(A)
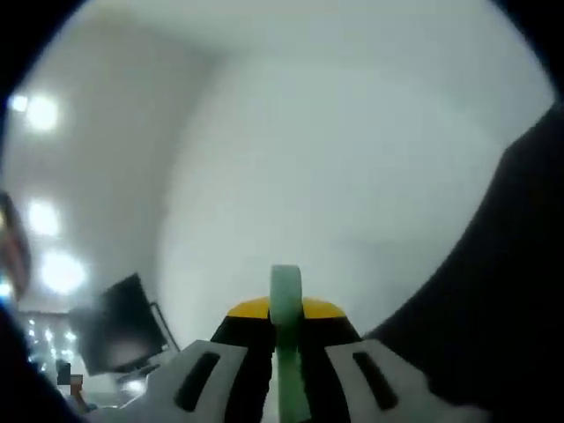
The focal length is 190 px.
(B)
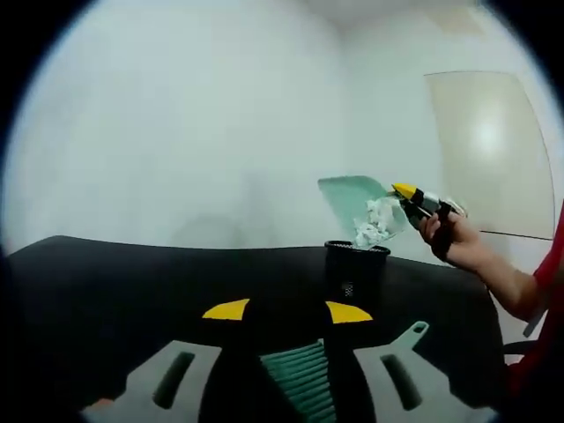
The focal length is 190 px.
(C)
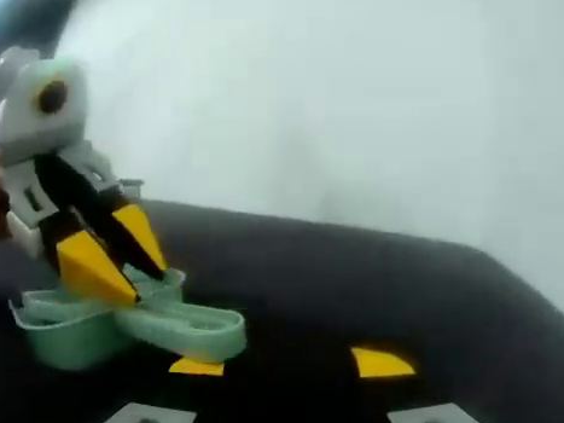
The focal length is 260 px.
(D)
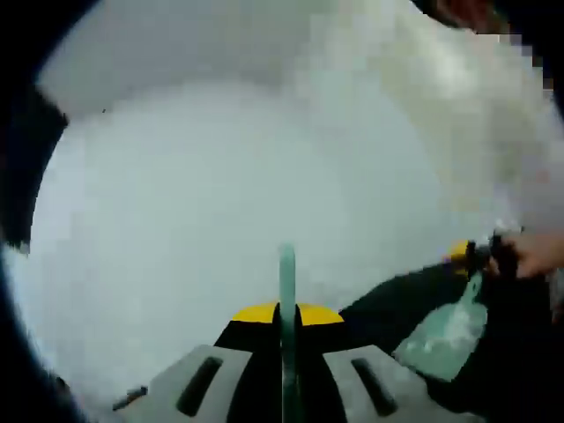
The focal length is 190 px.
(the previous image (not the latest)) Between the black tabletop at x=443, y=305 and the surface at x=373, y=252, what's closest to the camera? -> black tabletop at x=443, y=305
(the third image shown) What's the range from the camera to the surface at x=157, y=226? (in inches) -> 17.6
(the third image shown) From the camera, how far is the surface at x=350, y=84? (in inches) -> 22.3
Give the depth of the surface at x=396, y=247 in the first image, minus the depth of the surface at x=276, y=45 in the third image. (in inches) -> -7.0
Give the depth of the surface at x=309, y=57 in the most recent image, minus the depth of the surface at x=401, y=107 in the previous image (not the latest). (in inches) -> 11.8
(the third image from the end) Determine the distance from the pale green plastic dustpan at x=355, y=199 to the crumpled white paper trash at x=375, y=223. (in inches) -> 2.3
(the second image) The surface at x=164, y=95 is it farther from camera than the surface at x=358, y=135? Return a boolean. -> False
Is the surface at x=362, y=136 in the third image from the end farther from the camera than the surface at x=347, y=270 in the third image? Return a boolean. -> True
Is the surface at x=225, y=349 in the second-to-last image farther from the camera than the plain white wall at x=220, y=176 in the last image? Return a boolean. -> False
